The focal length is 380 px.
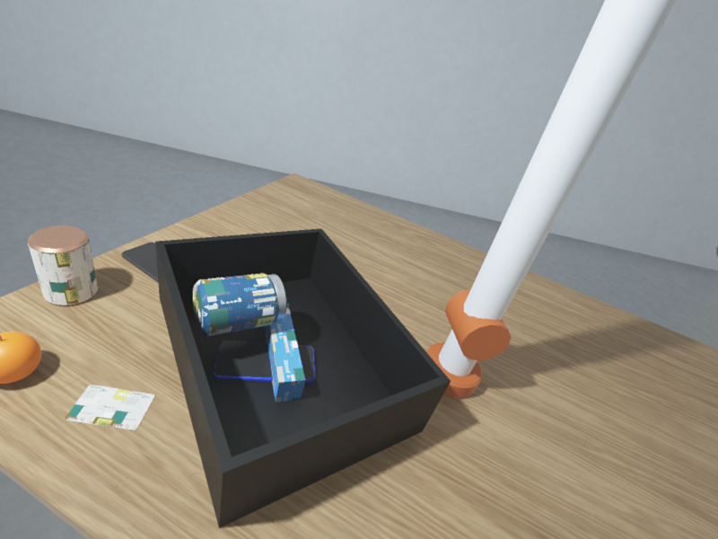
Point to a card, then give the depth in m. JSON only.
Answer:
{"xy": [110, 407], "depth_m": 0.497}

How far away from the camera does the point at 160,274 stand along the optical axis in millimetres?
609

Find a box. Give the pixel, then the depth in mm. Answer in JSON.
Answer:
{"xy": [284, 359], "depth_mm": 565}

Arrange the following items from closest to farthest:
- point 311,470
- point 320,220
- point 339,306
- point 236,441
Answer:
point 311,470 → point 236,441 → point 339,306 → point 320,220

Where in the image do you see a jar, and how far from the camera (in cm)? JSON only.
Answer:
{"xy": [238, 303], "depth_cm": 54.1}

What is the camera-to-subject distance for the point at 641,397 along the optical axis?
76.3 centimetres

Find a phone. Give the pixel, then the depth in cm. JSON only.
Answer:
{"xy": [255, 361], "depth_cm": 59.8}

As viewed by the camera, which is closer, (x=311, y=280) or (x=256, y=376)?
(x=256, y=376)

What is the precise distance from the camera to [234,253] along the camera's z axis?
68.6 cm

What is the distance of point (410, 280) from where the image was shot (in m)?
0.911

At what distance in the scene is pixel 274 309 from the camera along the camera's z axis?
22.55 inches

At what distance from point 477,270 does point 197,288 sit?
2.408 ft

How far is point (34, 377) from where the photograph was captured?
50.6 centimetres

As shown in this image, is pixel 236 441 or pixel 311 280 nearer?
pixel 236 441

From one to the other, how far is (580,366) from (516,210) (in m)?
0.489

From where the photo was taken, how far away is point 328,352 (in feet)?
2.168

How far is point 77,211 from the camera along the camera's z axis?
2228 millimetres

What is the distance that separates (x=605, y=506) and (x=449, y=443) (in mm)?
235

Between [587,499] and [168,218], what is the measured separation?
2.477 meters

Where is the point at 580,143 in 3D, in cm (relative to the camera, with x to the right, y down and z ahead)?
(24.6, -14.0, 42.3)

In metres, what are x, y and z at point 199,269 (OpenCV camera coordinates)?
(-0.280, 0.001, 0.669)
